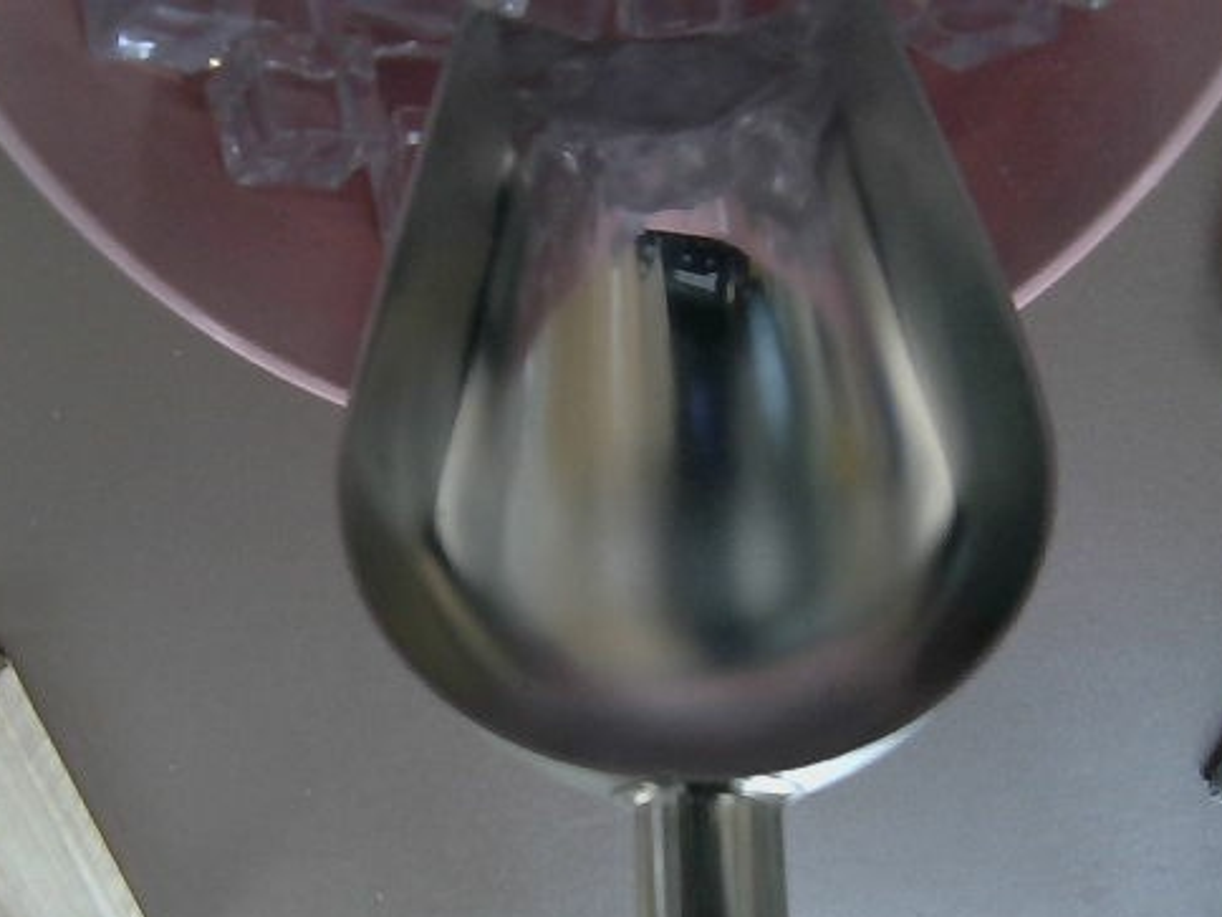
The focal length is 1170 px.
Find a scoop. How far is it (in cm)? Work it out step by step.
Location: (700, 486)
Edge pixels: (378, 619), (1021, 597)
Size in the image = sqrt((1021 - 378)^2 + (619 - 597)^2) = 643 px
Physical size: about 7.8 cm
Depth = focal length * physical size / size in the image = 1170 * 7.8 / 643 = 14.2 cm
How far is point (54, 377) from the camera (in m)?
0.304
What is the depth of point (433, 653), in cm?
13.7
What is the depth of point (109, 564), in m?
0.341
